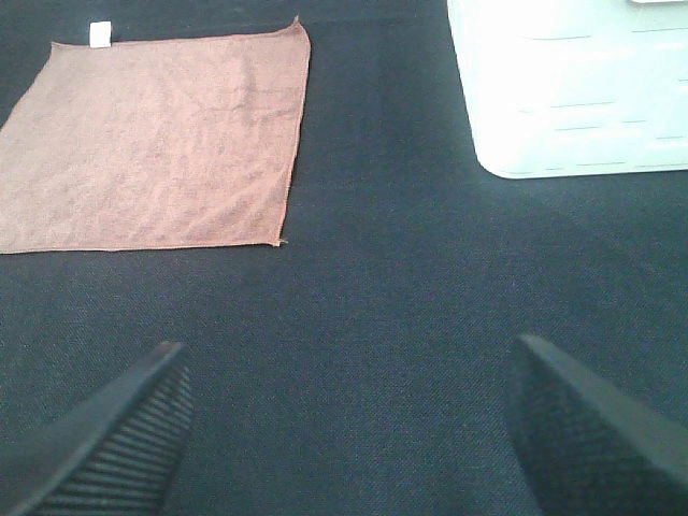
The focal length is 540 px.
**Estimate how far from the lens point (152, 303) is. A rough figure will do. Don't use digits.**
forty-one centimetres

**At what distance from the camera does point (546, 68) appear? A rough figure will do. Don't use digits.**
thirty-seven centimetres

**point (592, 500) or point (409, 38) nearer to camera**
point (592, 500)

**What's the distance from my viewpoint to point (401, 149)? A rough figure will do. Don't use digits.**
fifty centimetres

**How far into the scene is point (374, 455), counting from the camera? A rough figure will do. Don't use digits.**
thirty-three centimetres

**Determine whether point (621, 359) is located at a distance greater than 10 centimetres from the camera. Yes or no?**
yes

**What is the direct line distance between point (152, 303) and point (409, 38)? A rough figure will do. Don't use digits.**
forty-one centimetres

